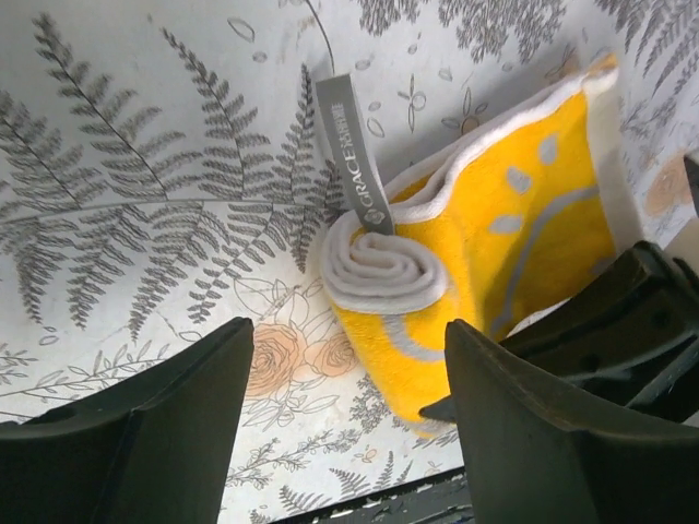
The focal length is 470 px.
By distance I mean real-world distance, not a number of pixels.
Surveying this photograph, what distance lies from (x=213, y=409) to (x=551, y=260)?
19.1 cm

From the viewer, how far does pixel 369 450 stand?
0.908ft

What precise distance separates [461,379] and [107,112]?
0.122 meters

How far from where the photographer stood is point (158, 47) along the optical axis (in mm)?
131

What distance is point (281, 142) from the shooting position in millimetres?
162

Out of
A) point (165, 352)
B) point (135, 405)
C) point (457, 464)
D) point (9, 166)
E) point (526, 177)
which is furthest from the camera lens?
point (457, 464)

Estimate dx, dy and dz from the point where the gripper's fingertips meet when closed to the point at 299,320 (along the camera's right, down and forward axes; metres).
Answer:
(-0.021, 0.004, 0.054)

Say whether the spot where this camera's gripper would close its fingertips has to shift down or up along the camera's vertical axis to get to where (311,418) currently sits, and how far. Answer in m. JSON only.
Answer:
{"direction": "down", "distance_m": 0.058}

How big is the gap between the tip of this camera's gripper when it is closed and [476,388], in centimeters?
5.0

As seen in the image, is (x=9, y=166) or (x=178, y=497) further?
(x=9, y=166)

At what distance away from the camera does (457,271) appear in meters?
0.186

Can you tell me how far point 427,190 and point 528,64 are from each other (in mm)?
78

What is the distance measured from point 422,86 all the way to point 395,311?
3.45 inches

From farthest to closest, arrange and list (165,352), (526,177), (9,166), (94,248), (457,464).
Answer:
(457,464) → (526,177) → (165,352) → (94,248) → (9,166)

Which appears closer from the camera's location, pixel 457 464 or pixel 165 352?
pixel 165 352

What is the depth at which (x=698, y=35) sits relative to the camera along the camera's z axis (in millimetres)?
252

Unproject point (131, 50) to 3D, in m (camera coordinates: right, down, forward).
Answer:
(-0.059, -0.058, 0.128)

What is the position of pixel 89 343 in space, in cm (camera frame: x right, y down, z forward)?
(-8.9, 2.8, 16.0)

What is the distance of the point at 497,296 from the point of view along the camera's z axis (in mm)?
235

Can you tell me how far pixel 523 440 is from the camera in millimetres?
81

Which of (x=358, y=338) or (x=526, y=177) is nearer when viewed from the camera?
(x=358, y=338)

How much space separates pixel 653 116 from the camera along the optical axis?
0.871 feet

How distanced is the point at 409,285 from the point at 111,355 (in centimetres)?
10.7

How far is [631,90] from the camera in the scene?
0.802ft

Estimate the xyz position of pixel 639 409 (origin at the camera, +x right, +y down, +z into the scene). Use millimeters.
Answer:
(126, 64, 200)

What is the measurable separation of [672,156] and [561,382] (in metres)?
0.278

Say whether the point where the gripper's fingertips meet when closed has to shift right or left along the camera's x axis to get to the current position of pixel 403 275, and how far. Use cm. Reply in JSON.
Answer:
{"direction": "right", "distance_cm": 1.8}
